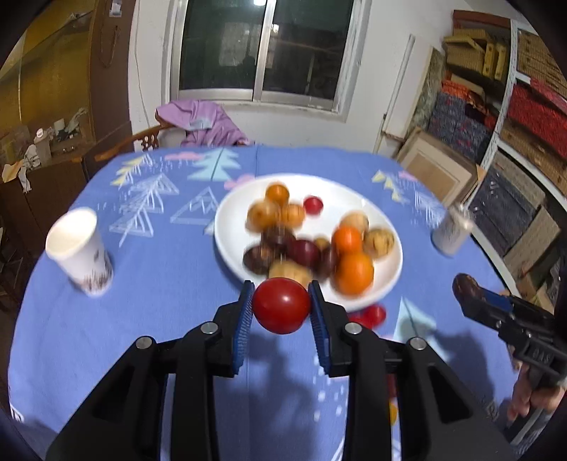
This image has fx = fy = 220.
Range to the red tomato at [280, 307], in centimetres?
Its depth is about 9.9 cm.
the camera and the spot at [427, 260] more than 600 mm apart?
no
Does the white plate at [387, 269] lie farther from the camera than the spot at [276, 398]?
yes
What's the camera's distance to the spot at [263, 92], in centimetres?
117.3 cm.
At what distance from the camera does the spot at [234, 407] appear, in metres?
Maybe 0.142 m.
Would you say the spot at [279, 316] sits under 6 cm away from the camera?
no
